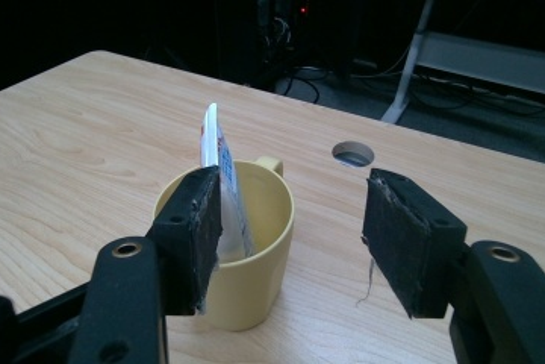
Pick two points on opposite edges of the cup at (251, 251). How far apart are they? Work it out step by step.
True span ~ 12.7 cm
Edge pixels: (235, 330), (272, 158)
Apparent span = sqrt((272 - 235)**2 + (330 - 158)**2) = 176 px
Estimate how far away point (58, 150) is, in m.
0.41
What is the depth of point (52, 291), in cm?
27.1
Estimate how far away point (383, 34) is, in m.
1.80
